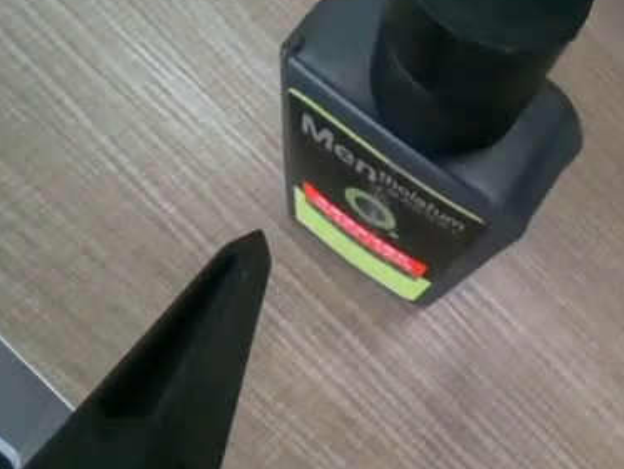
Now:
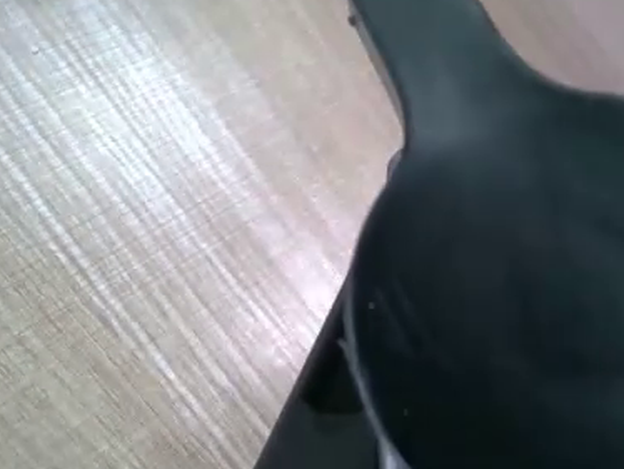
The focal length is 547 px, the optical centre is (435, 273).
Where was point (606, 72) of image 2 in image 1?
out of view
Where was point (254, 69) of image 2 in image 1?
out of view
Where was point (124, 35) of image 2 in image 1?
out of view
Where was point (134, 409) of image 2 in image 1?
hidden
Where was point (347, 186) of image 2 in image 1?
hidden
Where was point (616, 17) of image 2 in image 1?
out of view
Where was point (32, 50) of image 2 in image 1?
out of view
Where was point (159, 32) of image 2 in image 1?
out of view
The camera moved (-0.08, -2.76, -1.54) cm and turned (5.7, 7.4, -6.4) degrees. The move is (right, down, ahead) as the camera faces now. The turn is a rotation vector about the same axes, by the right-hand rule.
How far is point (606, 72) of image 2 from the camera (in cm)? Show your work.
Same point in image 1: out of view, so can't triangulate
Depth by eye ≈ 33.5 cm
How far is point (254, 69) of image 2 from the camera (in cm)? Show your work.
Same point in image 1: out of view, so can't triangulate
Depth by eye ≈ 24.4 cm
